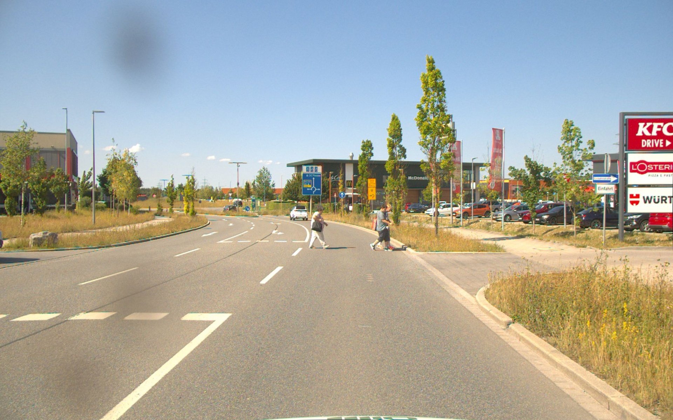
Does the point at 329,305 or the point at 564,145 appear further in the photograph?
the point at 564,145

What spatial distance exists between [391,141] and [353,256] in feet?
58.1

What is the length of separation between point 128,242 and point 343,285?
15.3m

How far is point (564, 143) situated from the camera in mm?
29069

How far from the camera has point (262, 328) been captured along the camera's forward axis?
7002 millimetres

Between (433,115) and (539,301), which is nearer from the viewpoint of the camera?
(539,301)

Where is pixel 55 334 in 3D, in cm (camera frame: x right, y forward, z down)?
(-331, 654, 141)

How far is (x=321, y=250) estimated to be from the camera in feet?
62.3

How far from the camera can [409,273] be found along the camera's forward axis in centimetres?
1309

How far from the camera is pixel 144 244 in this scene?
23.6 meters

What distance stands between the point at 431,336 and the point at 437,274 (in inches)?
242

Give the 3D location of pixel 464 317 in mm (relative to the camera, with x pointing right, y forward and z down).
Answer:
(1692, 7841, 1469)

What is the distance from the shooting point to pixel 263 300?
356 inches

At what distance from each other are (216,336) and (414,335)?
7.63 ft

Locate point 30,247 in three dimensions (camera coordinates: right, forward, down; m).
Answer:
(-11.09, 20.15, 1.38)

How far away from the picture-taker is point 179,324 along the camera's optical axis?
721 centimetres

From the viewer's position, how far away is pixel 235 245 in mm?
21006

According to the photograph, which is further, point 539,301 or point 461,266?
point 461,266

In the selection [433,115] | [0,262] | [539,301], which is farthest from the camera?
[433,115]

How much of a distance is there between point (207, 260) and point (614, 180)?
13212 millimetres

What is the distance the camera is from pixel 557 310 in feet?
22.2

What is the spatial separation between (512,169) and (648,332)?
30.7 metres

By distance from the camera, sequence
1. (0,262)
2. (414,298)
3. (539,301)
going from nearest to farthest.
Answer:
(539,301) < (414,298) < (0,262)
